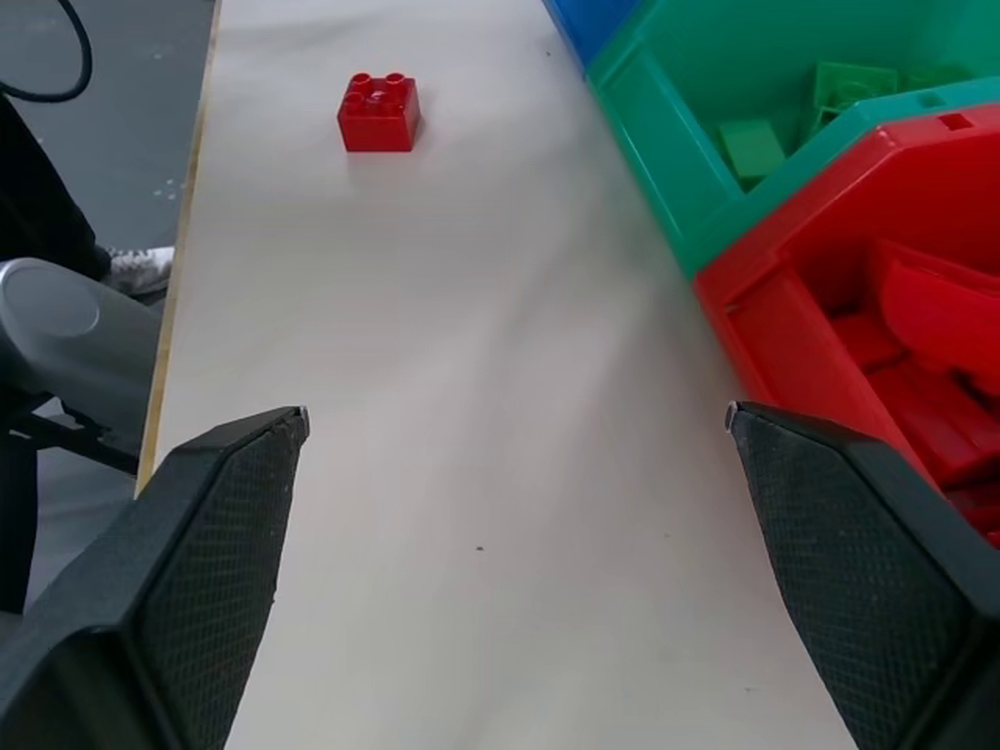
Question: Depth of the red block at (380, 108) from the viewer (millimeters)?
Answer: 276 millimeters or so.

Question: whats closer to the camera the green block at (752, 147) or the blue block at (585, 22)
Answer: The green block is in front.

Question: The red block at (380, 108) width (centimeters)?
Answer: Something like 3.7 centimeters.

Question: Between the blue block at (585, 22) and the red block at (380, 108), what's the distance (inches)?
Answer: About 3.9 inches apart.

